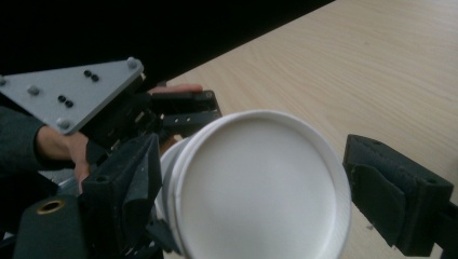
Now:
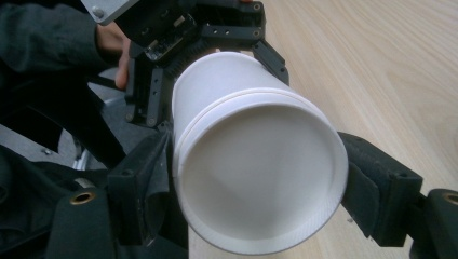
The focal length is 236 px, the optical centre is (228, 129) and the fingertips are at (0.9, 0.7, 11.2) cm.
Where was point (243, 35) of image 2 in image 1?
[204, 118]
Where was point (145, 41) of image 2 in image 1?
[109, 142]
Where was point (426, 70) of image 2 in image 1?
[356, 110]
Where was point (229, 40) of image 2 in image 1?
[192, 125]
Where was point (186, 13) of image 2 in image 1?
[145, 108]
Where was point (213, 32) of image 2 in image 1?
[174, 121]
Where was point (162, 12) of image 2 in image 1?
[126, 111]
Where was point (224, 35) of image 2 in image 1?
[185, 121]
